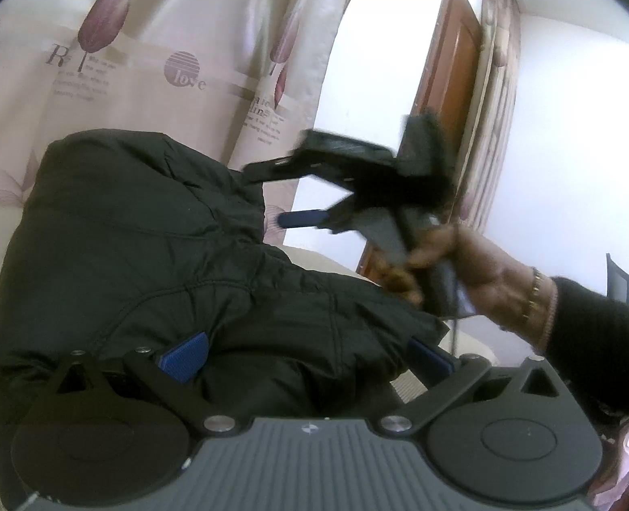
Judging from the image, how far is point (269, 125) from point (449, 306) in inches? roughly 22.1 inches
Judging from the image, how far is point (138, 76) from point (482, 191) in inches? roughly 63.9 inches
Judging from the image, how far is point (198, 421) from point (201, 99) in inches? roughly 25.5 inches
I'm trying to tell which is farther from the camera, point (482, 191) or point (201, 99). Point (482, 191), it's more distant.
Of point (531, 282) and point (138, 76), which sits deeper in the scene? I think point (138, 76).
